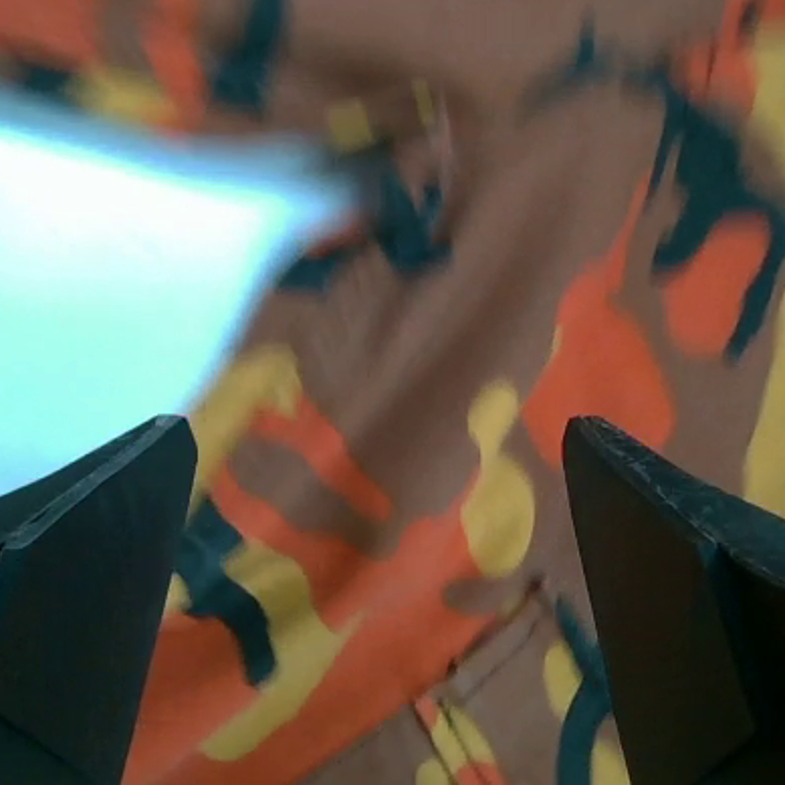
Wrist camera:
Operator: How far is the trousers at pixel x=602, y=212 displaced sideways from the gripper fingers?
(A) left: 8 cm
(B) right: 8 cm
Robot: (B)
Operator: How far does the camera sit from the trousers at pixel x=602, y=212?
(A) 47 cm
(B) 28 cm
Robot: (B)
